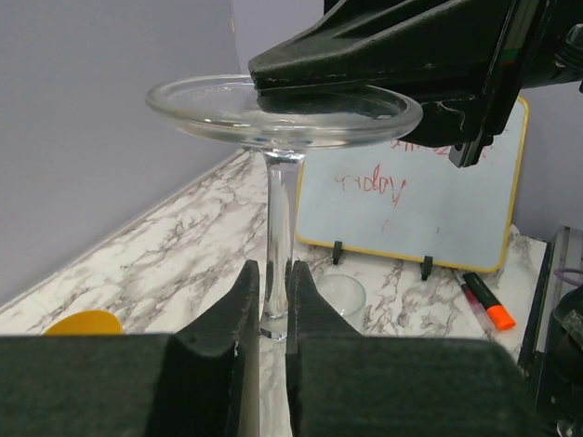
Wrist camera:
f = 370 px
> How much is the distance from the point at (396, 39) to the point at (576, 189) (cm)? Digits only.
69.5
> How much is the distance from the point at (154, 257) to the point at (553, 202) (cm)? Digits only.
74.4
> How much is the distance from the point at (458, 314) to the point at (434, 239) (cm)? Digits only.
12.4
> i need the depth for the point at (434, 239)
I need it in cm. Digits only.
59.3
